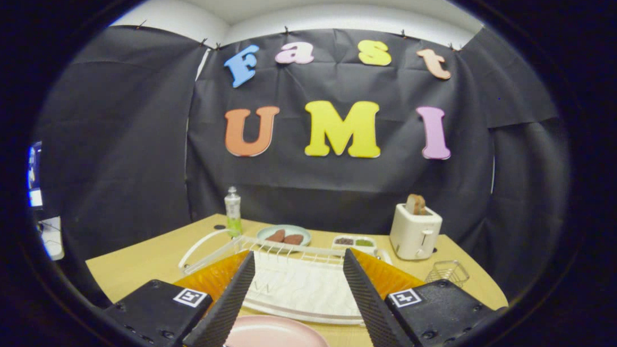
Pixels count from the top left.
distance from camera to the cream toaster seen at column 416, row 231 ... 0.432 meters.
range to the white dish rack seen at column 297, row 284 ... 0.336 meters.
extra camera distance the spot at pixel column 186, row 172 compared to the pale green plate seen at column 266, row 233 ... 0.204 meters.
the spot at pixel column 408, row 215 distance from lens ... 0.487 meters.
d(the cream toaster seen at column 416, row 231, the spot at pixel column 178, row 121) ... 1.176 meters.
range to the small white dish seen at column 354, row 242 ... 0.595 meters.
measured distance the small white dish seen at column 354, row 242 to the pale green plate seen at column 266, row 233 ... 0.328 meters.
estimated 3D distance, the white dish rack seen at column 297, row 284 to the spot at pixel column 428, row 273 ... 0.361 meters.
